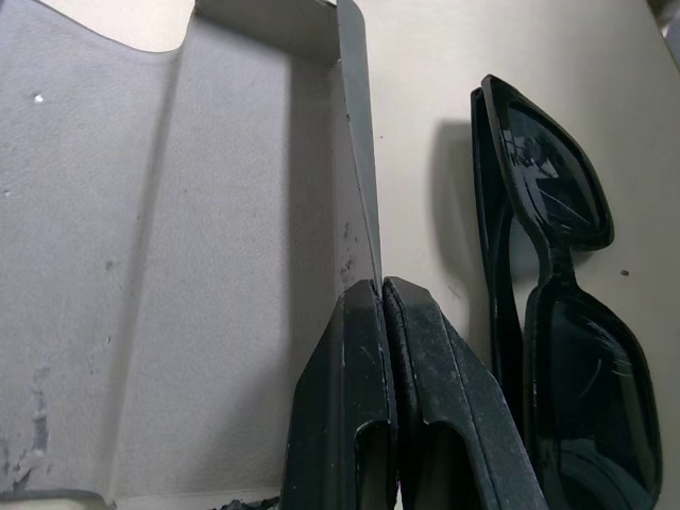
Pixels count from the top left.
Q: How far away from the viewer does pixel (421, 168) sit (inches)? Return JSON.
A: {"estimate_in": 5.7}
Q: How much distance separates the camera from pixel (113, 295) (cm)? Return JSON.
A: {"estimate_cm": 10.5}
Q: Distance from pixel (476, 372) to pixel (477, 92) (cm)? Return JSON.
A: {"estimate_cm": 12.0}
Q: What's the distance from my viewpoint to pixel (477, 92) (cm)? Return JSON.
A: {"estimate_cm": 15.4}
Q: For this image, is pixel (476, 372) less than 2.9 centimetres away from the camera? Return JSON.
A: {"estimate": false}
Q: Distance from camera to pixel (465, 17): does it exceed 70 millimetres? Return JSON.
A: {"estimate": true}
